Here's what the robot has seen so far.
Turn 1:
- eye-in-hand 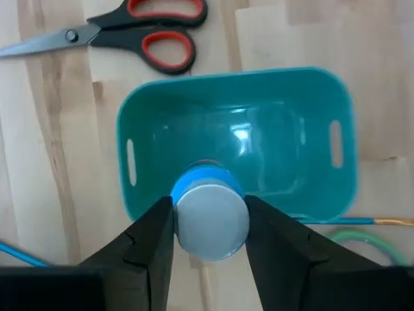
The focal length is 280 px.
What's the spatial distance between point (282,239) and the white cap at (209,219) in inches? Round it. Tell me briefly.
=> I'd say 1 inch.
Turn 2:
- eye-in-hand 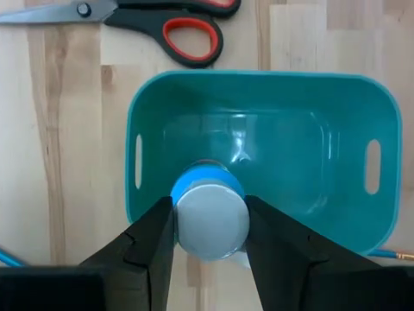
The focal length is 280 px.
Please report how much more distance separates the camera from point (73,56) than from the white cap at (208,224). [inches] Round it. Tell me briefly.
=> by 4 inches
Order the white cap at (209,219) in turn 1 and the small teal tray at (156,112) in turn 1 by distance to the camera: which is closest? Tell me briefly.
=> the white cap
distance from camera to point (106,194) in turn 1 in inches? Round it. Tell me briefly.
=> Maybe 10 inches.
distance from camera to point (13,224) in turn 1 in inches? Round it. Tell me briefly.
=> It's 9 inches away.
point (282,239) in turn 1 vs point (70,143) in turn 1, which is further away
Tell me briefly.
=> Point (70,143) in turn 1.
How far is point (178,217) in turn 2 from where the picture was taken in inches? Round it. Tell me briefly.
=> Maybe 4 inches.
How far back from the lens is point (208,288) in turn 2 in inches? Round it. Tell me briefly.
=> 9 inches.
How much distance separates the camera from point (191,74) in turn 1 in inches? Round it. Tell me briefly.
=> Close to 10 inches.
